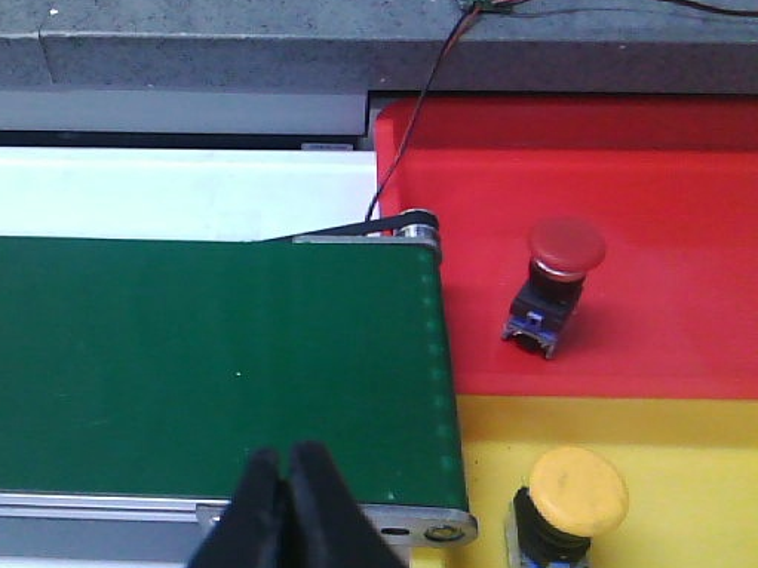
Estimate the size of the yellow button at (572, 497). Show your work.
Actual size ≈ 3.5 cm
Edges: (548, 522), (607, 463)
Size in the image = √((607 - 548)² + (522 - 463)²) = 83 px
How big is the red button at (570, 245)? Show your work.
Actual size ≈ 3.7 cm
Edges: (530, 245), (605, 245)
Size in the image = 605 - 530 = 75 px
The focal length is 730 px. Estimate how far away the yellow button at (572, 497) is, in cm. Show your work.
Depth = focal length · actual size / size in the image = 730 · 3.5 / 83 = 30.8 cm
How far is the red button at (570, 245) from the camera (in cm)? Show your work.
Depth = focal length · actual size / size in the image = 730 · 3.7 / 75 = 36.0 cm
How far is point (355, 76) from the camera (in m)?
0.496
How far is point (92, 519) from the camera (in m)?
0.313
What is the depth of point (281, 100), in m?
0.526
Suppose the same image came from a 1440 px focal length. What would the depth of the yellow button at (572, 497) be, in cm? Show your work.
Depth = focal length · actual size / size in the image = 1440 · 3.5 / 83 = 60.7 cm
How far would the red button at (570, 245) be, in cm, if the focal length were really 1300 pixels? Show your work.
Depth = focal length · actual size / size in the image = 1300 · 3.7 / 75 = 64.1 cm
